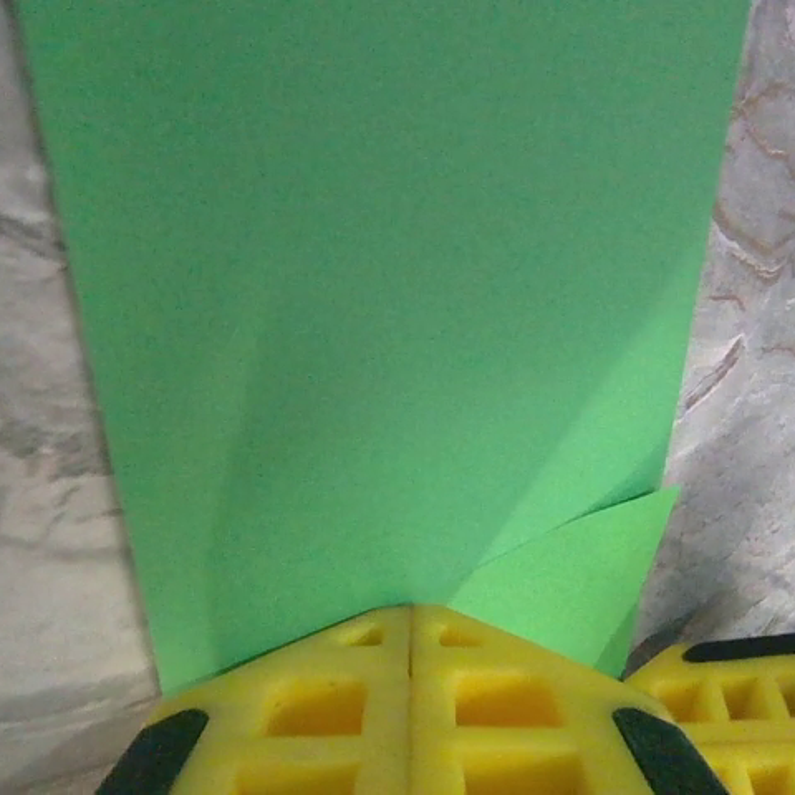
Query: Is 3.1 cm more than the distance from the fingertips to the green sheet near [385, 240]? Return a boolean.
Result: False
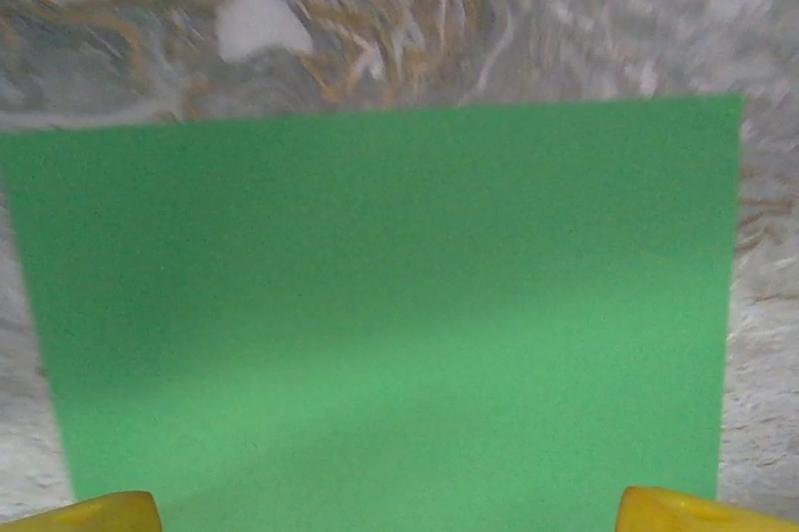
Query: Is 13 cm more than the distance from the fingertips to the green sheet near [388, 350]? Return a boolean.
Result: True
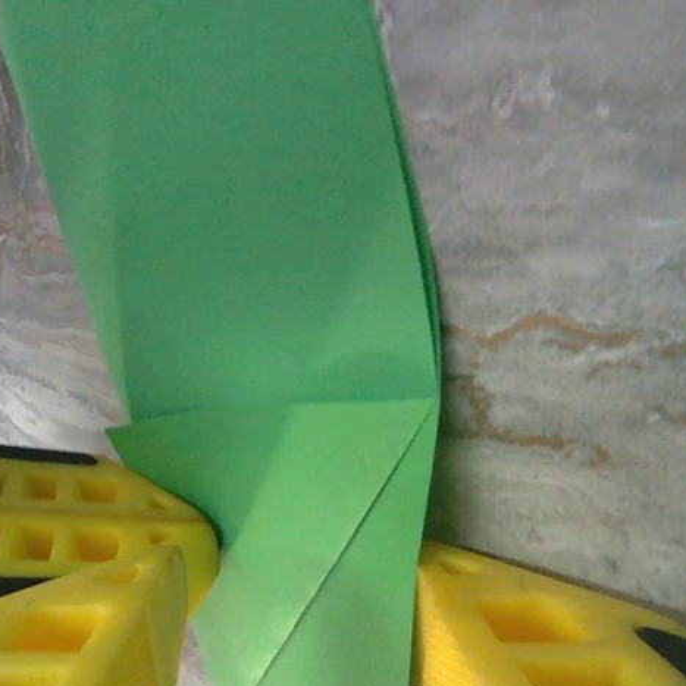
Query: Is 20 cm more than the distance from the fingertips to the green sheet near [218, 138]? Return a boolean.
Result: True
